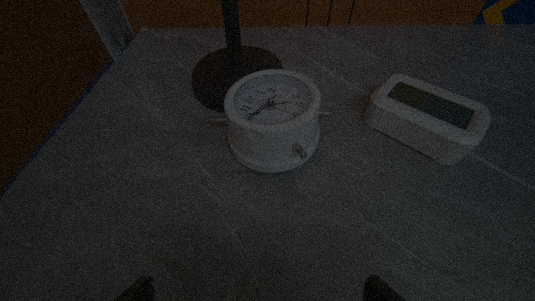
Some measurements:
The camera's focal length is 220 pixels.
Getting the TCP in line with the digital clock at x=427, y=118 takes 14.4 centimeters to the right and 3.8 centimeters up.
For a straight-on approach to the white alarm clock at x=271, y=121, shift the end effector 1.2 centimeters to the right and 3.7 centimeters up.
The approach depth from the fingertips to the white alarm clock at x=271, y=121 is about 11.0 centimeters.
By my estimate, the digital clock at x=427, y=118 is 18.4 centimeters from the camera.
